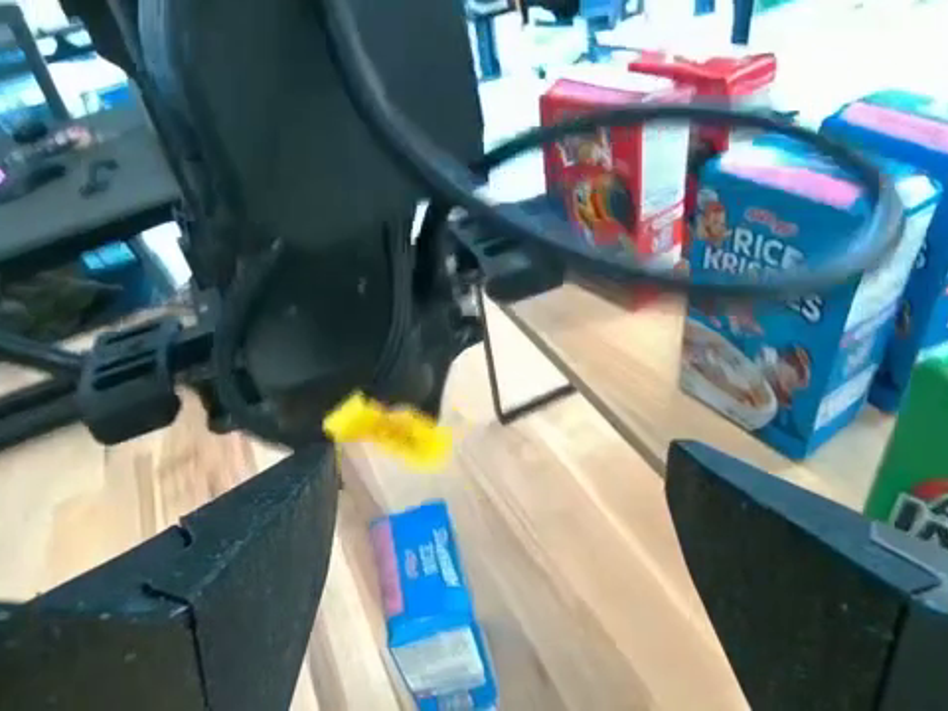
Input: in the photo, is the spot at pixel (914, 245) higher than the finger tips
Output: yes
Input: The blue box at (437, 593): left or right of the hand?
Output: left
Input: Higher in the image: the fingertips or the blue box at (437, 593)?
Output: the fingertips
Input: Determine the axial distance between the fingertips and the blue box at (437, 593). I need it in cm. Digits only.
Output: 14.0
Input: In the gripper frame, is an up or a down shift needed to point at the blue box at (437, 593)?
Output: down
